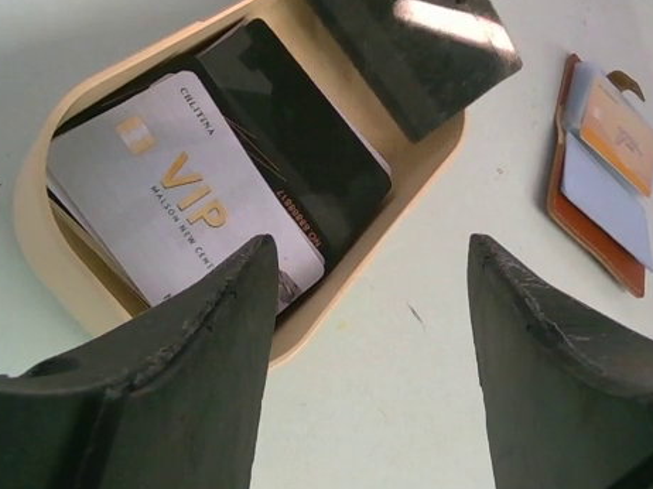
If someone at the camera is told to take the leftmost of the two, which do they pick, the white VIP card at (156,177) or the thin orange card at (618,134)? the white VIP card
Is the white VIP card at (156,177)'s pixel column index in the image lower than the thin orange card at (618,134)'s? yes
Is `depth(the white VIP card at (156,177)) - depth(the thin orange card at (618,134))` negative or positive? negative
